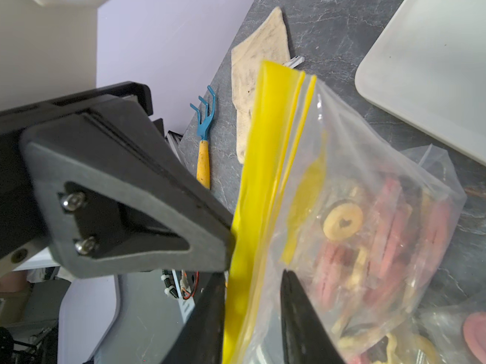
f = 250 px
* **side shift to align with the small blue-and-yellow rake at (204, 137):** 9.5 cm to the left
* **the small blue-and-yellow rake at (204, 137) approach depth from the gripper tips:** 39.6 cm
